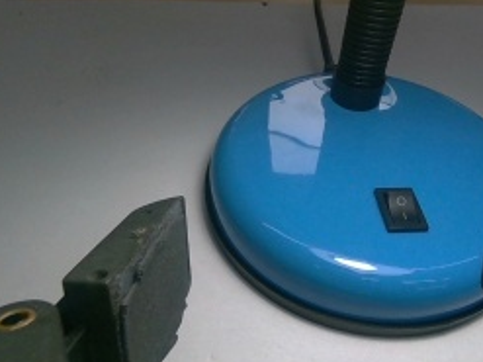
What does the rocker switch measure across?
Answer:
15 millimetres or so.
